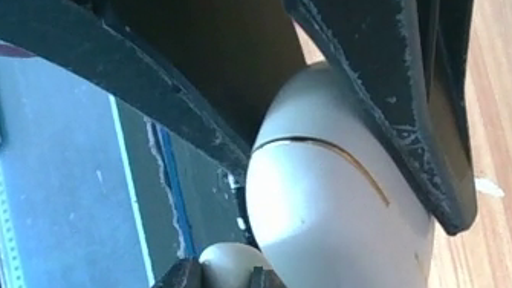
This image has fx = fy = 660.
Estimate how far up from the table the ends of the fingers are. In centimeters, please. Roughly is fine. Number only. 12
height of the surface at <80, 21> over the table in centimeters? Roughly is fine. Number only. 16
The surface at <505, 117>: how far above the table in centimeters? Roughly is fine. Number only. 0
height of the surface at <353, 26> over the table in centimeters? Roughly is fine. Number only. 13
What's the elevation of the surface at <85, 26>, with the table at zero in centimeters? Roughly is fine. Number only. 16
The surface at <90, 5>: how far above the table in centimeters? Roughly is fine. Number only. 16
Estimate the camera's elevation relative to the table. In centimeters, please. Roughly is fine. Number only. 19
